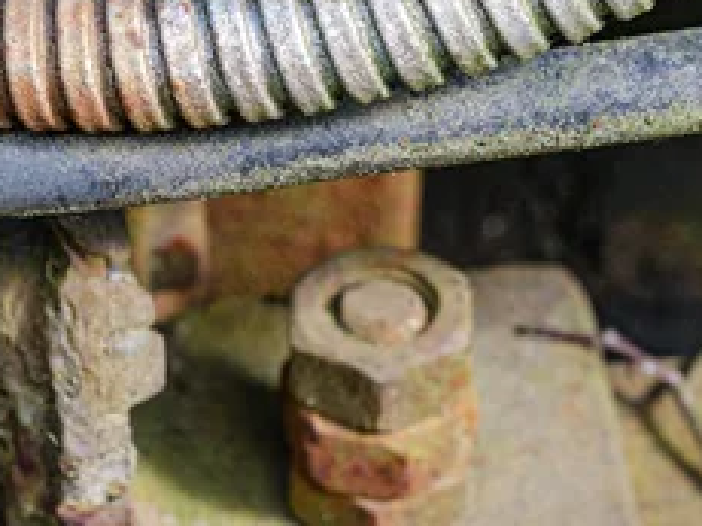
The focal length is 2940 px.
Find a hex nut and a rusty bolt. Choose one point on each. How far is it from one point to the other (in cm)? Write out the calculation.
Hex nut: at (372, 363), depth ≈ 41.5 cm
Rusty bolt: at (384, 451), depth ≈ 41.8 cm
Difference in the image plane ≈ 1.3 cm
Depth difference = 41.8 − 41.5 = 0.3 cm
Straight-line distance = √(difference in the image plane² + depth difference²) = √(1.3² + 0.3²) = 1.3 cm
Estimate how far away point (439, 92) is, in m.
0.37
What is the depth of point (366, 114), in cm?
37.1
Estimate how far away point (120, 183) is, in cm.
36.9
